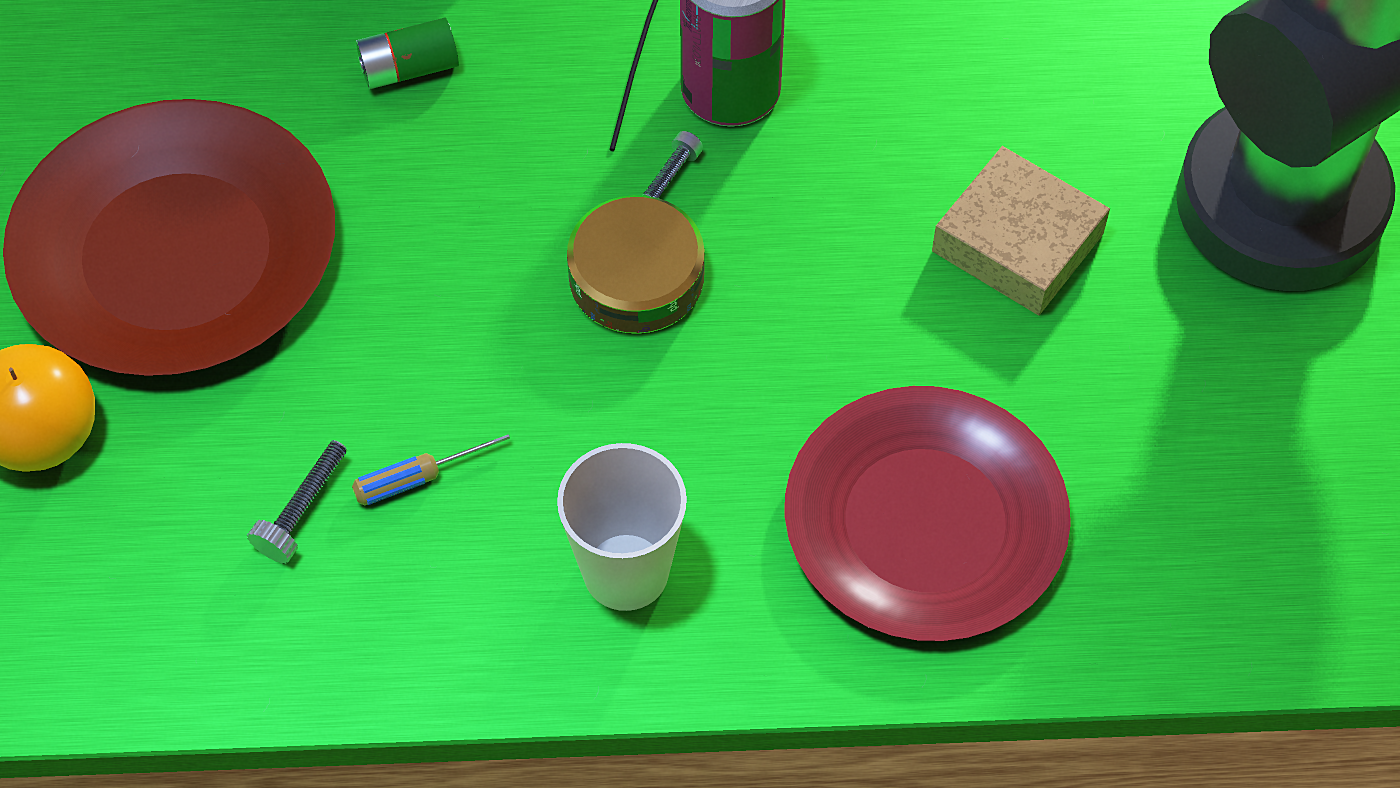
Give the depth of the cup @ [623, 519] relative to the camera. about 142 centimetres
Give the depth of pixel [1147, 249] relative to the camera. about 154 centimetres
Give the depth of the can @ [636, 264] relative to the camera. about 149 centimetres
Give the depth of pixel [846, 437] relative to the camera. about 146 centimetres
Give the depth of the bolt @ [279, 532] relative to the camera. about 141 centimetres
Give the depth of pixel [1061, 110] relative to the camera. about 160 centimetres
